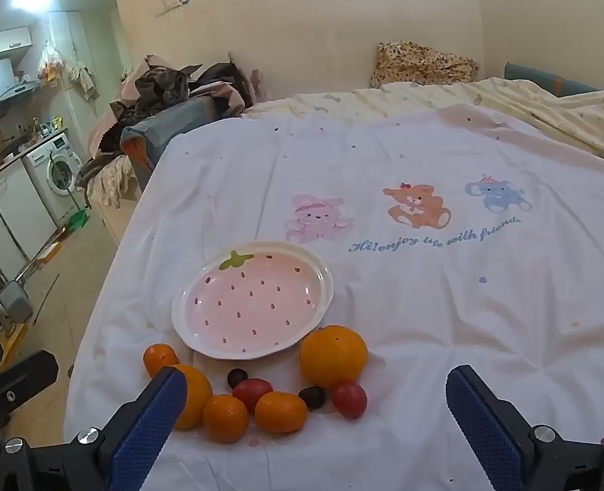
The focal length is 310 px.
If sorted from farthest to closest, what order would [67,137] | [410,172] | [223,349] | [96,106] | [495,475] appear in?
[96,106], [67,137], [410,172], [223,349], [495,475]

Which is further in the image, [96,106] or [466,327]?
[96,106]

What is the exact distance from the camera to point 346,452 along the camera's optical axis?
20.1 centimetres

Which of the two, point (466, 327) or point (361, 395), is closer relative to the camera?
point (361, 395)

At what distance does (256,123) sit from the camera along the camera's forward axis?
920 mm

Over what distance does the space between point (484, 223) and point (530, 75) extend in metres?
1.219

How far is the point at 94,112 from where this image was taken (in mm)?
2518

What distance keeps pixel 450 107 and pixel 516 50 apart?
0.920m

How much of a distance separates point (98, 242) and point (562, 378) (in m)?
2.270

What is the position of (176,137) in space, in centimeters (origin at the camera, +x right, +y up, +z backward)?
(-30.7, 27.0, -69.9)

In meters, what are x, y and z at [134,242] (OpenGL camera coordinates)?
(-0.305, 0.011, -0.514)

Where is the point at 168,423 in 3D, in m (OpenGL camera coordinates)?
(-0.045, -0.057, -0.085)

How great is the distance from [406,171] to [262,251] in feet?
1.117

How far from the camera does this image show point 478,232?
1.328 feet

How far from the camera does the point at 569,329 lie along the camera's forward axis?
0.763ft

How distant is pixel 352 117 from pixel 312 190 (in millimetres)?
531

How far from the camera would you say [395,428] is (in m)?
0.209

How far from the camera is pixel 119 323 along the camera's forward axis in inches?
13.99

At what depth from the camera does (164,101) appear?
34.11 inches

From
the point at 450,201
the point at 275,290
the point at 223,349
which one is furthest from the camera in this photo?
the point at 450,201

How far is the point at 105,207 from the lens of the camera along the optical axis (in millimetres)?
878

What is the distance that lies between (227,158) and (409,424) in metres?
0.708

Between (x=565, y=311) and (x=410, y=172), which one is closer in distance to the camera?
(x=565, y=311)
